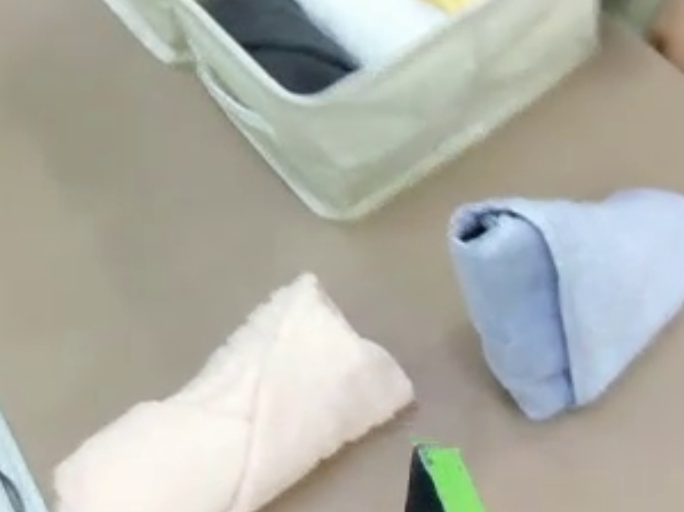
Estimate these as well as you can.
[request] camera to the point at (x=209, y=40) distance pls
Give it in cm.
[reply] The depth of the point at (x=209, y=40) is 56.5 centimeters.
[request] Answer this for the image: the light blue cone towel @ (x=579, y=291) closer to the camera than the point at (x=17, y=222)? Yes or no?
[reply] yes
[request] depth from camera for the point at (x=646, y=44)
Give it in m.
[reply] The depth of the point at (x=646, y=44) is 0.661 meters.
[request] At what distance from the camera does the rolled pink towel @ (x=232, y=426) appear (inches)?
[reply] In this image, the depth of the rolled pink towel @ (x=232, y=426) is roughly 18.5 inches.
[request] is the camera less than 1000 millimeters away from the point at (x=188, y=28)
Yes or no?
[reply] yes
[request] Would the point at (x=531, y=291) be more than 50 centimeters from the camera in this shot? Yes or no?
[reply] no
